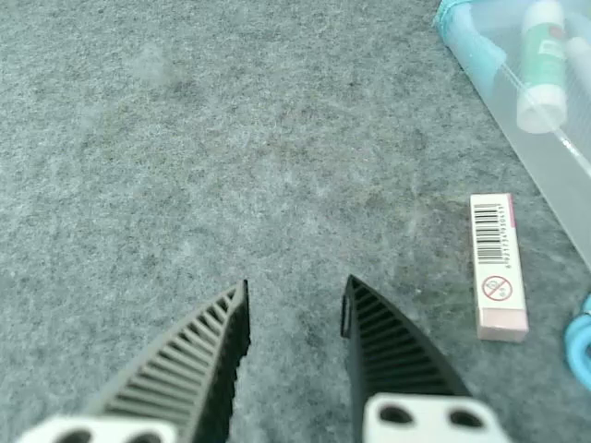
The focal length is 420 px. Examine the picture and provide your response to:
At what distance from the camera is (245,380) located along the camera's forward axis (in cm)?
15.8

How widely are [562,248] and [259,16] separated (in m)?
0.193

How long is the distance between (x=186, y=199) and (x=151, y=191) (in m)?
0.018

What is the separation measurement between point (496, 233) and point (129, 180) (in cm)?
16.0

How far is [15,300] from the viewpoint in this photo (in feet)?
0.587

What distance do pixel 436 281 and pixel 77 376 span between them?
146 millimetres

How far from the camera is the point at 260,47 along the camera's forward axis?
0.227m

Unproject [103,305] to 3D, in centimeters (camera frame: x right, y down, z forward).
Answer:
(-7.7, 3.5, 17.4)

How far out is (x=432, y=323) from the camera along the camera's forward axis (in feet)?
0.522

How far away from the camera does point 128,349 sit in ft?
0.545

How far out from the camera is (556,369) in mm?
148

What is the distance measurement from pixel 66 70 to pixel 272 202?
146 millimetres

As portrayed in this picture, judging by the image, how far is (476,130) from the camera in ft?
0.632

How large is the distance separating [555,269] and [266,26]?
0.612 feet

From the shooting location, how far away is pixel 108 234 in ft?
0.614

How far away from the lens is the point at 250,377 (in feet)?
0.520

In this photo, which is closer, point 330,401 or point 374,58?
point 330,401

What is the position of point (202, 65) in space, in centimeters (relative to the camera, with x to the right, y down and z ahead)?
(-4.6, -8.4, 22.3)

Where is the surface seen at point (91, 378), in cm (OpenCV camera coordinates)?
(-7.7, 6.1, 16.3)
